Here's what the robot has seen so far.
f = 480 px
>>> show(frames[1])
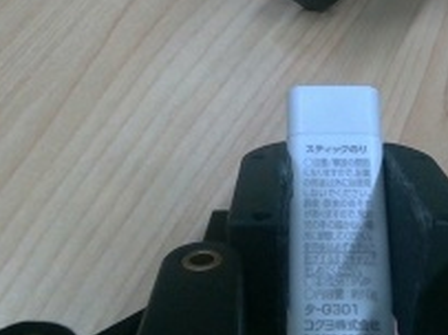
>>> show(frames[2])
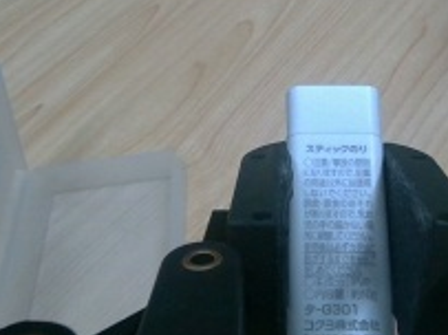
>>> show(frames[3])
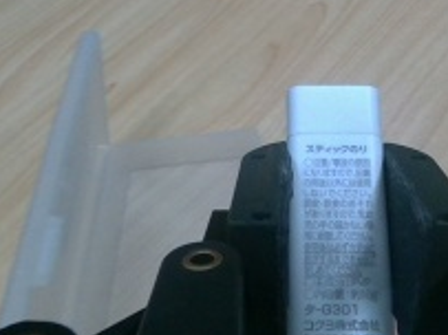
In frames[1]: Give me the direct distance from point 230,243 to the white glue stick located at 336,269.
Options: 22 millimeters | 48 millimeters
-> 22 millimeters
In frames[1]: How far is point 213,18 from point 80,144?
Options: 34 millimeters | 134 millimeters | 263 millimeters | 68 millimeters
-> 68 millimeters
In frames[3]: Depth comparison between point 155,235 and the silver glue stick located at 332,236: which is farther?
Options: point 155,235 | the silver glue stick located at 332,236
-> point 155,235
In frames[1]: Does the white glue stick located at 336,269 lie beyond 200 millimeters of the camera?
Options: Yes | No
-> No
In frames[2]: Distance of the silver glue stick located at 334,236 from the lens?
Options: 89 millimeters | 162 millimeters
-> 89 millimeters
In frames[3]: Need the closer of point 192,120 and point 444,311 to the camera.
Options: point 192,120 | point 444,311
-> point 444,311
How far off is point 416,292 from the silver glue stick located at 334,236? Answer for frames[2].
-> 19 millimeters
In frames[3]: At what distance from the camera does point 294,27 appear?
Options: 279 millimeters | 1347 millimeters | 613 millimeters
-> 279 millimeters
